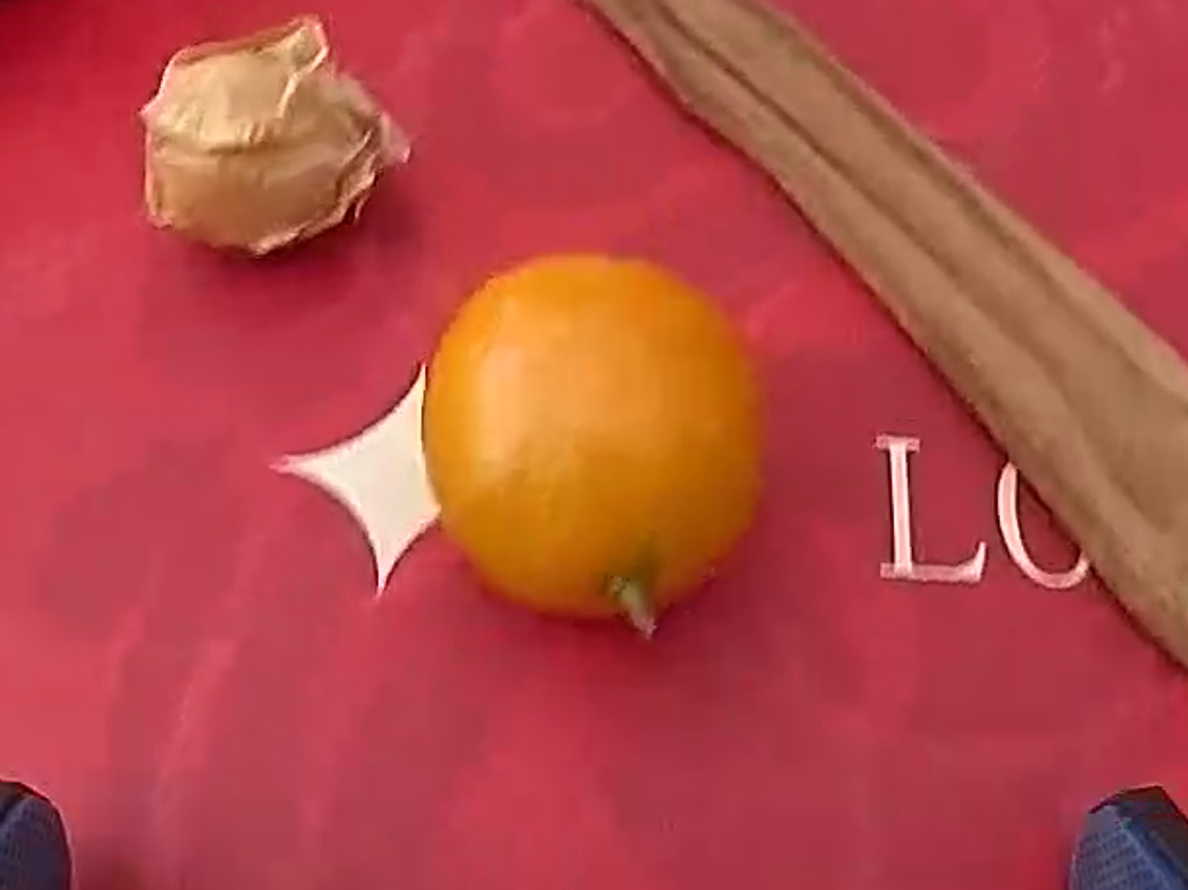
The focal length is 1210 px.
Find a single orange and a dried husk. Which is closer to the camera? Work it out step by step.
Single orange: at (593, 430), depth ≈ 10.7 cm
Dried husk: at (269, 136), depth ≈ 13.8 cm
Depths: 10.7 < 13.8
Closer to the camera: single orange
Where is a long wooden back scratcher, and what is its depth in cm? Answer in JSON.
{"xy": [1024, 302], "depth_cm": 13.9}
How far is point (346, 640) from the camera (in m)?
0.13
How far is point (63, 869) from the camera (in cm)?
10.8
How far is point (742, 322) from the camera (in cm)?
14.9
